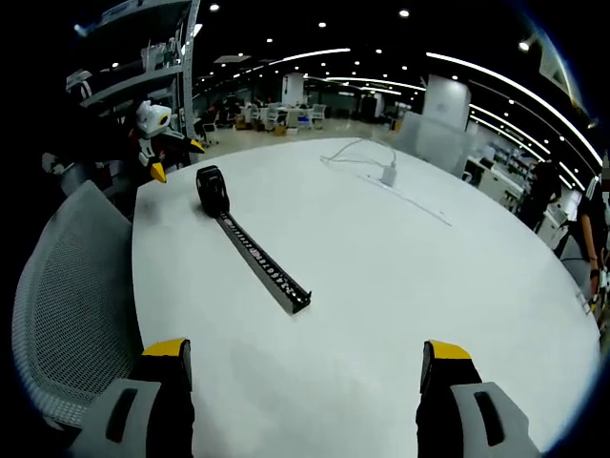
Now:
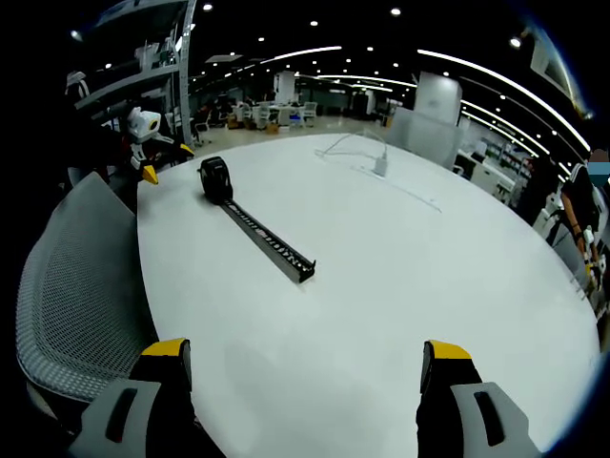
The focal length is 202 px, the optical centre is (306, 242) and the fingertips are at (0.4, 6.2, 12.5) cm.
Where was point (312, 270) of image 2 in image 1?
[308, 301]
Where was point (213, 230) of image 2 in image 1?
[206, 245]
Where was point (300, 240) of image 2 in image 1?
[297, 263]
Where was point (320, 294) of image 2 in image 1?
[316, 323]
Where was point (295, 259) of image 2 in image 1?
[290, 286]
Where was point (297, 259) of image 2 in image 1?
[292, 287]
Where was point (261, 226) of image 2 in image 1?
[256, 245]
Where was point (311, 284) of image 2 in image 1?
[305, 315]
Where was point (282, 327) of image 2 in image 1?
[276, 347]
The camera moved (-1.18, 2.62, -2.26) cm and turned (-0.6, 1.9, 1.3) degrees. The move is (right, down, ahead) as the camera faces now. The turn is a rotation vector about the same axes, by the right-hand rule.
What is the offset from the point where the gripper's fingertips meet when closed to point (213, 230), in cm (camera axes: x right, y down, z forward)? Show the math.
Same point in image 1: (206, 245)
Lens distortion: too large to triangulate
Depth by eye: about 29.8 cm
Right of the camera: about -15.0 cm
Down from the camera: about -2.0 cm
From the fingertips = (right, down, depth) - fingertips = (-15.0, -2.0, 29.8) - (0.4, 6.2, 12.5) = (-15.4, -8.2, 17.3) cm
If I closed now, would that point be between the fingertips? no
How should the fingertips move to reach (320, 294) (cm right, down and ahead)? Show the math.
Same point in image 1: (316, 323)
Lens distortion: too large to triangulate
Depth by eye: about 22.4 cm
Right of the camera = (x - centre x) * depth / focal length = (320 - 306) * 22.4 / 202 = 1.6 cm
Down from the camera = (y - centre y) * depth / focal length = (294 - 242) * 22.4 / 202 = 5.8 cm
From the fingertips = (right, down, depth) - fingertips = (1.6, 5.8, 22.4) - (0.4, 6.2, 12.5) = (1.2, -0.4, 9.9) cm
If I closed now, would that point be between the fingertips? no
